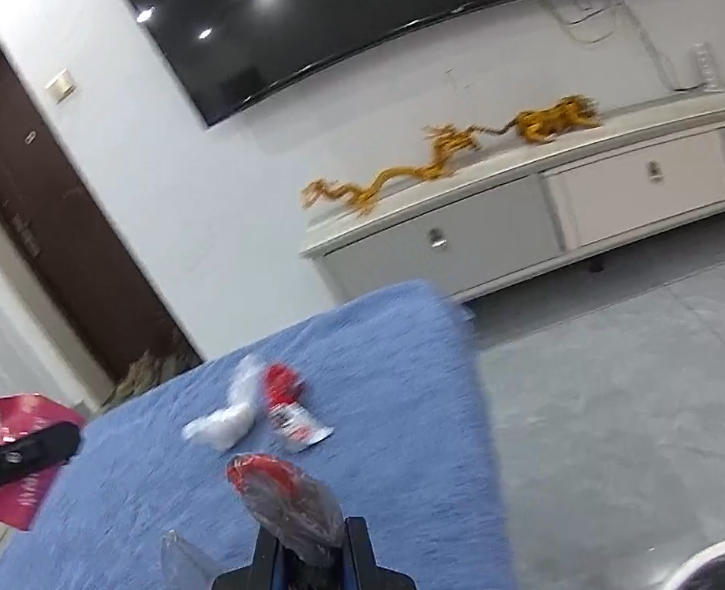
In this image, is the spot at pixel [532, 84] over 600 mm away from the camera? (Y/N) Y
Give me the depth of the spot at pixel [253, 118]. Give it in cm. The depth is 137.8 cm.
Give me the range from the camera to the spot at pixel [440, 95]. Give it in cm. Depth: 134.5 cm.
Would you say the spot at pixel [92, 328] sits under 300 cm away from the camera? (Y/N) Y
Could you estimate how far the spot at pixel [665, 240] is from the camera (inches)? That's 52.1 in.
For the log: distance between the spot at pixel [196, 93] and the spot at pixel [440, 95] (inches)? Approximately 27.2 in.
